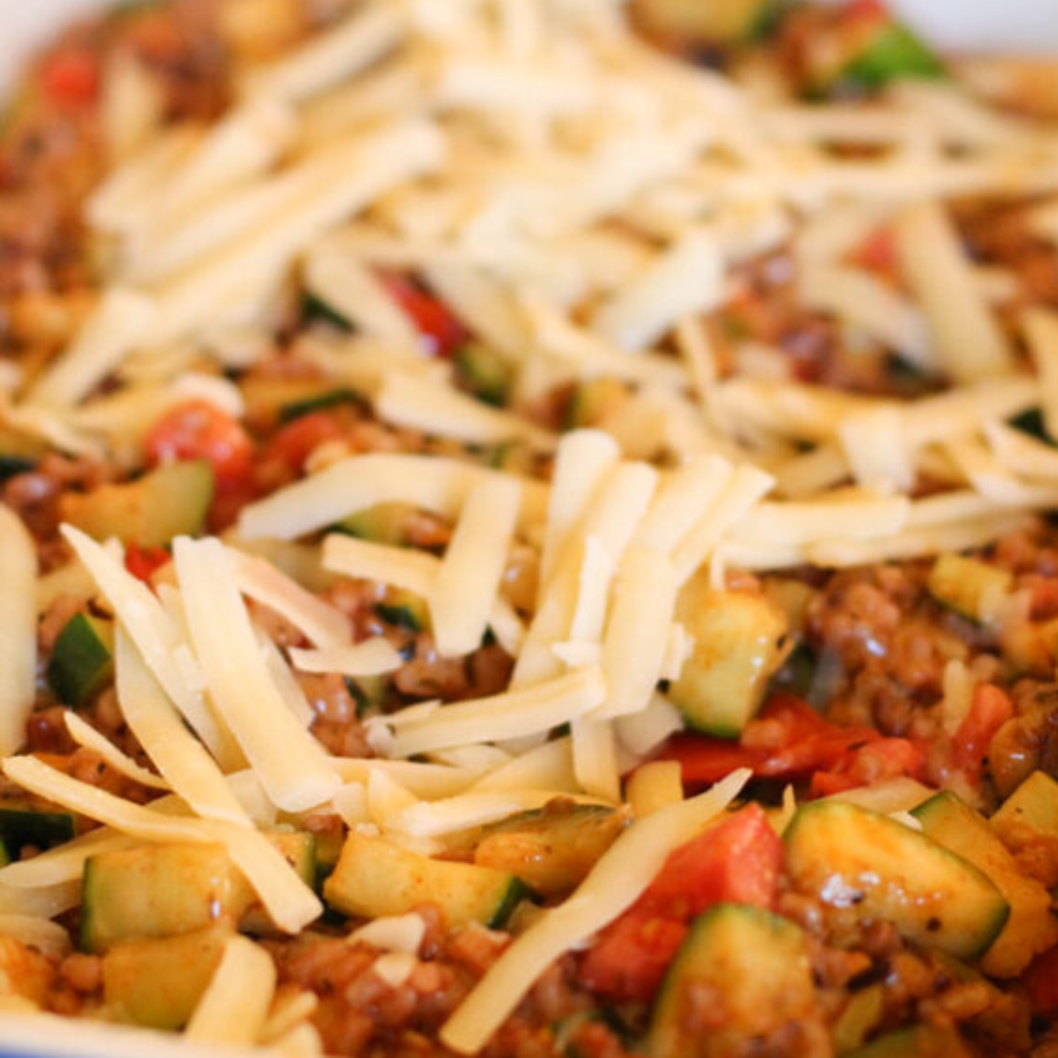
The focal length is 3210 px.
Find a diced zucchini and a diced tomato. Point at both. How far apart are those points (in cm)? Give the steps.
Diced zucchini: pixel (892, 875), depth ≈ 32.0 cm
Diced tomato: pixel (768, 746), depth ≈ 35.0 cm
Gap across the image ≈ 1.5 cm
Depth gap = 35.0 - 32.0 = 3.0 cm
Straight-line distance = √(gap across the image² + depth gap²) = √(1.5² + 3.0²) = 3.4 cm
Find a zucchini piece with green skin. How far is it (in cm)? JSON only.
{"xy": [176, 890], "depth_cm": 32.1}
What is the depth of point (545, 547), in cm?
36.4
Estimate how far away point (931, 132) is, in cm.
45.7
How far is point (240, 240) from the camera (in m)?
0.425
